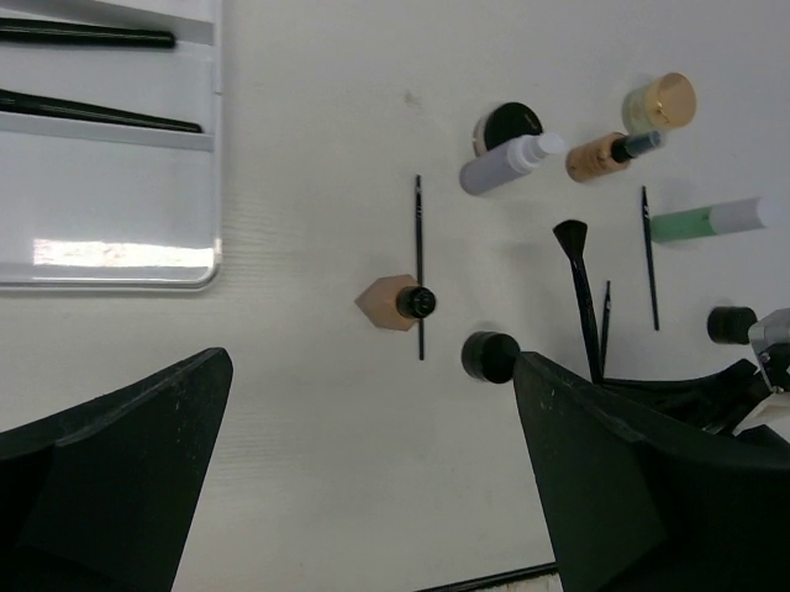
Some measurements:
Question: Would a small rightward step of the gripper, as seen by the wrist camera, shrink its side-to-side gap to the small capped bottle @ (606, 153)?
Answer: yes

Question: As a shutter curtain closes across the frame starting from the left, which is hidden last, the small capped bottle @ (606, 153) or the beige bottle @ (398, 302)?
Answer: the small capped bottle

